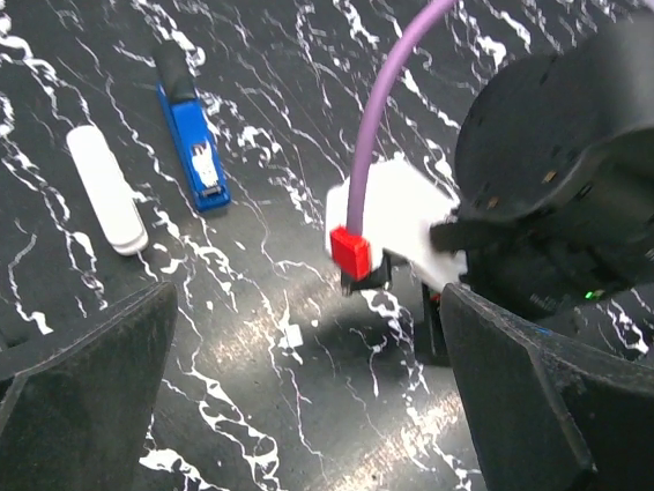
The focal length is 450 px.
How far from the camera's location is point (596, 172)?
0.436ft

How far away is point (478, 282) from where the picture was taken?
0.773 ft

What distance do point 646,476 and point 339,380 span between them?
0.327 meters

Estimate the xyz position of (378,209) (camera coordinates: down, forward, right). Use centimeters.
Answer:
(-1.6, 20.7, 2.3)

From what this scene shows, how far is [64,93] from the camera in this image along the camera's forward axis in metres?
0.429

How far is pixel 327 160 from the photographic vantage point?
1.475 feet

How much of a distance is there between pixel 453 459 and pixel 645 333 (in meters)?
0.232

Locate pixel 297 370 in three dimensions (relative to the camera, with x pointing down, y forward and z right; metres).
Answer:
(0.103, 0.376, -0.025)

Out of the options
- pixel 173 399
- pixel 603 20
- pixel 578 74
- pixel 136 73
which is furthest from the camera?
pixel 603 20

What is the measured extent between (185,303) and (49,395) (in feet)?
1.022

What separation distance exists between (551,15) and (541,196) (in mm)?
569

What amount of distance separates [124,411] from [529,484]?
0.301 feet

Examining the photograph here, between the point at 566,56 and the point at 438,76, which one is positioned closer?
the point at 566,56

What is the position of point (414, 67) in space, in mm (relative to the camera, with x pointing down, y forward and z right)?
(-201, 511, 99)

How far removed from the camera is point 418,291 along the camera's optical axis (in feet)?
1.368

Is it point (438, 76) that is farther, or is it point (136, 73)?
point (438, 76)

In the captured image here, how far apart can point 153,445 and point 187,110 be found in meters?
0.274

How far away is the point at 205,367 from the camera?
36.4cm

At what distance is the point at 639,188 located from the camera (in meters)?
0.144

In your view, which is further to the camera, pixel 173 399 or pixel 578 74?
pixel 173 399

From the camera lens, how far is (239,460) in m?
0.345

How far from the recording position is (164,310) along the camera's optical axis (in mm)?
137

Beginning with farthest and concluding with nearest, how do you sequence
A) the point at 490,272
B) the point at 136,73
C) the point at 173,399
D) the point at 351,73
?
1. the point at 351,73
2. the point at 136,73
3. the point at 173,399
4. the point at 490,272
